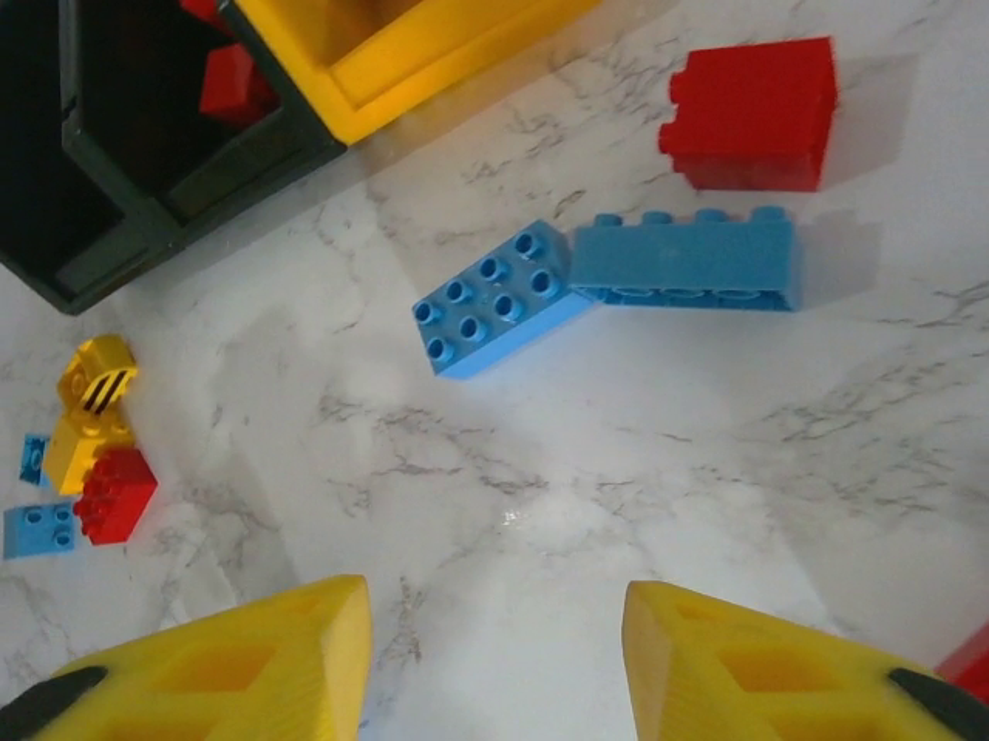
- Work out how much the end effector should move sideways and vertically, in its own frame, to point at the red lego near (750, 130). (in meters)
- To line the gripper up with the red lego near (750, 130) in its own frame, it should move 0.07 m to the right and 0.06 m up.
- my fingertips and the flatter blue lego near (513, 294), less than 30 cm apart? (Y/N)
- Y
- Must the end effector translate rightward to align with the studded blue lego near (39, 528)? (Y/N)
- N
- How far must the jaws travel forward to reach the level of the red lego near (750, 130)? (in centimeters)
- 11 cm forward.
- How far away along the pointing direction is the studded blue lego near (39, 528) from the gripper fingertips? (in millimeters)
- 237 mm ahead.
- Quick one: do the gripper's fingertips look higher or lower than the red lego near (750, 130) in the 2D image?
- The gripper's fingertips are lower in the 2D image.
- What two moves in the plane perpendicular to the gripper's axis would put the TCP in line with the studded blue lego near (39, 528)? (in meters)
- Move the gripper 0.29 m to the left and 0.18 m down.
